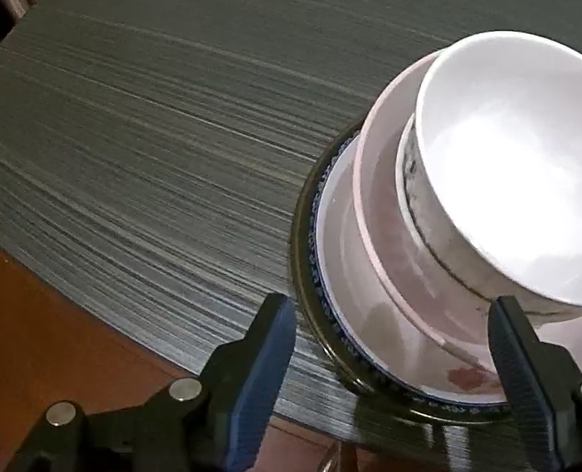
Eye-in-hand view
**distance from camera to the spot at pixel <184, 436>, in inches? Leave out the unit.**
2.9

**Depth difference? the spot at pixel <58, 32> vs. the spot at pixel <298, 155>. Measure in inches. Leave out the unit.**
2.9

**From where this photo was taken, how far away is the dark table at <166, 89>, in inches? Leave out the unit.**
12.0

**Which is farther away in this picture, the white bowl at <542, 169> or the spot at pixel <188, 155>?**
spot at pixel <188, 155>

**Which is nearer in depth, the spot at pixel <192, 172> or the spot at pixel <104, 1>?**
spot at pixel <192, 172>

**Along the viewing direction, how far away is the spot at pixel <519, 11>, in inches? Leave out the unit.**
11.5

